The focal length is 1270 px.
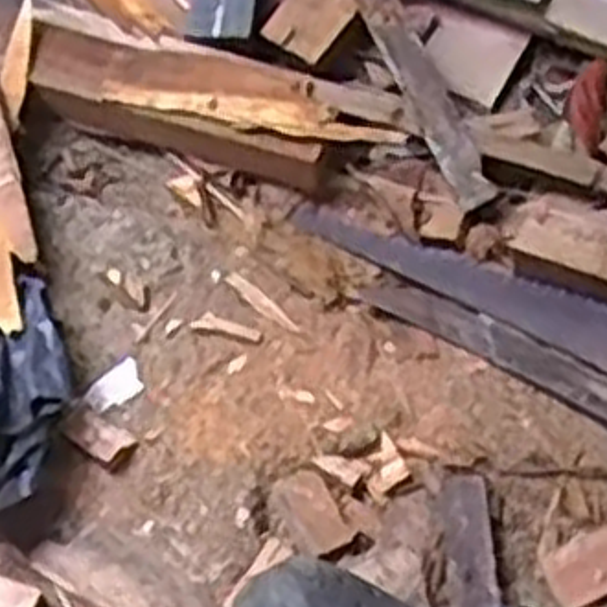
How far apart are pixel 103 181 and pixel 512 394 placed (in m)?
0.360

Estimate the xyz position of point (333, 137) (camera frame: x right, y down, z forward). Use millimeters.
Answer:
(23, -123, 941)

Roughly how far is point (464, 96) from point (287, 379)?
28.7cm

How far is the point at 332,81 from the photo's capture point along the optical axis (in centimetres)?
97.5

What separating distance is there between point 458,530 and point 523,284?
0.199 metres

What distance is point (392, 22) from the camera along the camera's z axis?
3.174 ft

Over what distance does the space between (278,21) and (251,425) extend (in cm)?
35.9

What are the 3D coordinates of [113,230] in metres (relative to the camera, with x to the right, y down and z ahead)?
(-0.141, -0.054, 0.952)

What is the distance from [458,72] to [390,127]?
0.106 m

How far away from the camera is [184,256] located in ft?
3.077

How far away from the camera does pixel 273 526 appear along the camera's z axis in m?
0.833

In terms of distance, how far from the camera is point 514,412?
2.846 feet

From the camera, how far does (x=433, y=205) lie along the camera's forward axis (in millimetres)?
957

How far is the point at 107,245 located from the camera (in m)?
0.942

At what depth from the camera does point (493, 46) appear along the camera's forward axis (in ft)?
3.303

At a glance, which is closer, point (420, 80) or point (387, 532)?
point (387, 532)

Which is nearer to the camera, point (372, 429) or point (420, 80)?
point (372, 429)

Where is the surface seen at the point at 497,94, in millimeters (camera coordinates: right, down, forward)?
(153, -164, 1002)

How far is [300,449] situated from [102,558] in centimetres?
14.8

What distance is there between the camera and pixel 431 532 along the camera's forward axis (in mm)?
832
